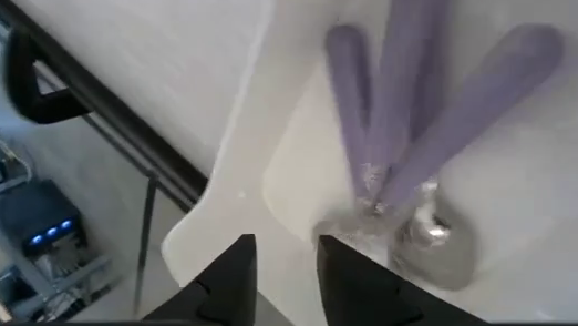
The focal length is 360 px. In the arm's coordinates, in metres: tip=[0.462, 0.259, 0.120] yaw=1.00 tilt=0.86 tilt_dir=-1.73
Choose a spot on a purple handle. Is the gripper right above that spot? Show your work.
Purple handle: pixel (347, 59)
Going straight down, the gripper lands at: (426, 145)
Gap right in the picture ≈ -0.041 m
Gap up in the picture ≈ 0.031 m
Picture right, in the arm's axes = (cos(yaw), sin(yaw)) = (cos(1.00), sin(1.00)) = (0.540, 0.841)
Picture up, in the arm's axes = (-sin(yaw), cos(yaw)) = (-0.841, 0.540)
Move = gap right × picture right + gap up × picture up = -0.041 × (0.540, 0.841) + 0.031 × (-0.841, 0.540) = (-0.048, -0.018) m
New position = tip + move = (0.462, 0.259) + (-0.048, -0.018) = (0.414, 0.241) m
Distance to move = √((-0.048)² + (-0.018)²) = 0.051 m
Lined up (within 0.02 m)? 0.051 ≥ 0.02, so no
